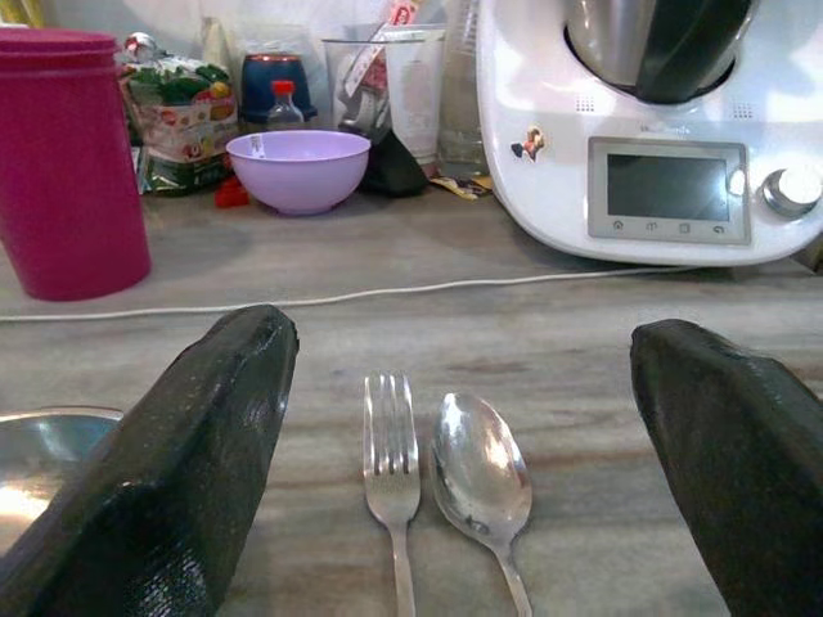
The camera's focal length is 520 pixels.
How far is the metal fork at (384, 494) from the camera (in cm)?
20.8
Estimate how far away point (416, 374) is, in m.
0.29
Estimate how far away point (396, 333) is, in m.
0.32
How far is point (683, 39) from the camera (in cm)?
36.5
